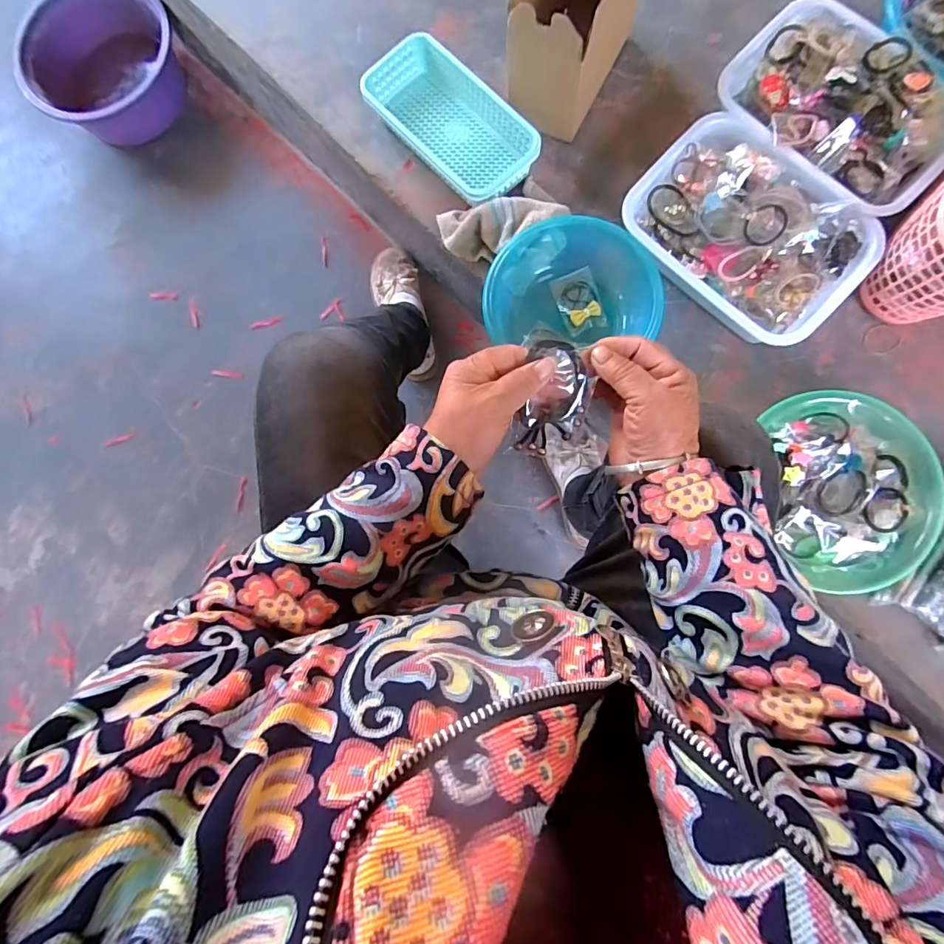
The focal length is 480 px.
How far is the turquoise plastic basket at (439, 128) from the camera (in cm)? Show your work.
Endpoints: (384, 54), (520, 184)
Real span ≈ 27.1 cm
Apparent span = √((520 − 384)² + (184 − 54)²) = 188 px
Depth = focal length × real span / apparent span = 480 × 27.1 / 188 = 69.2 cm
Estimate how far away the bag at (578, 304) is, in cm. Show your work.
Endpoints: (556, 278), (581, 341)
Real span ≈ 9.7 cm
Apparent span = √((581 − 556)² + (341 − 278)²) = 68 px
Depth = focal length × real span / apparent span = 480 × 9.7 / 68 = 68.5 cm
